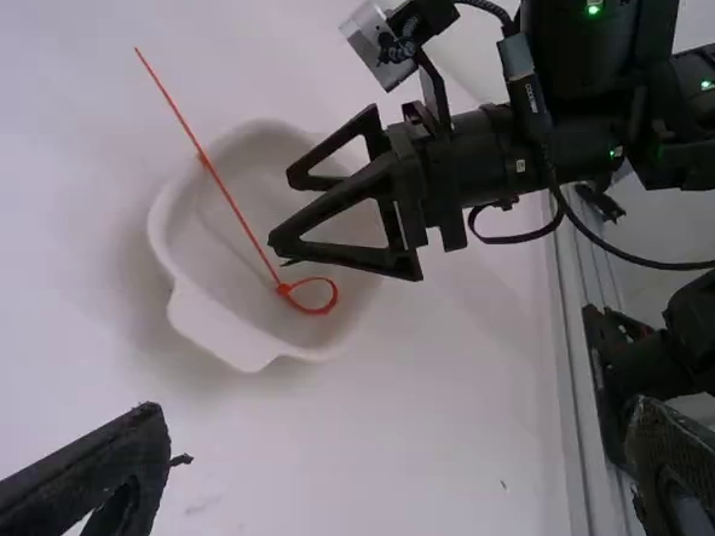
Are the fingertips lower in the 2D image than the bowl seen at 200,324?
Yes.
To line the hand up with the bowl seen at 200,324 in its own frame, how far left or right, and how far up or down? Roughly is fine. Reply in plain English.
The gripper should go 10 cm left and 6 cm down.
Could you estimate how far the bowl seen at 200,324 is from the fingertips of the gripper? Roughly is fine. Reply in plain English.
roughly 17 cm
